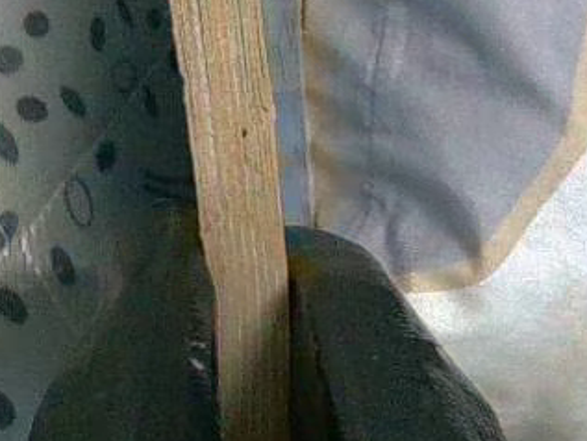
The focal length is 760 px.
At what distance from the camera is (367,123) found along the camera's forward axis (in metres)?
0.240

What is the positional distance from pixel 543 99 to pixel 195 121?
0.182 m

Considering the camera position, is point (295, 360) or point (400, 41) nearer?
point (295, 360)

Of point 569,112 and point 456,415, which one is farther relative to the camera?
point 569,112

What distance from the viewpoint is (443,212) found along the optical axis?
0.811 feet

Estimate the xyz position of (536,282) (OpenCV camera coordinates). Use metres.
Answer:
(0.071, 0.018, 0.238)

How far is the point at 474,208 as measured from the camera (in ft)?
0.802

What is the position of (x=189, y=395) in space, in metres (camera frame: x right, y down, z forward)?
(-0.009, 0.015, 0.063)

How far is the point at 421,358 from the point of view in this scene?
0.070m

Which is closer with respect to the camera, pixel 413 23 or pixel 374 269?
pixel 374 269

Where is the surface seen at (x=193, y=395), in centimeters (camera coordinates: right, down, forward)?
(-0.8, 1.5, 6.3)

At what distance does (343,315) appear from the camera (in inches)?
2.90

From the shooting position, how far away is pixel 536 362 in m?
0.238

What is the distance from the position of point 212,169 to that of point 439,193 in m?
0.175

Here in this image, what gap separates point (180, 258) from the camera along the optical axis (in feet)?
0.256

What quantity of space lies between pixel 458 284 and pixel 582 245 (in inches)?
1.45

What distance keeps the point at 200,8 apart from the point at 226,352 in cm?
3.9

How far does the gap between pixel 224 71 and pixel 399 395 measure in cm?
4.0

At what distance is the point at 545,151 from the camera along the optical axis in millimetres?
239

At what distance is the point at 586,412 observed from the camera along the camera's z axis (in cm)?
25.1

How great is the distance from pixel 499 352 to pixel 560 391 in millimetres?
22
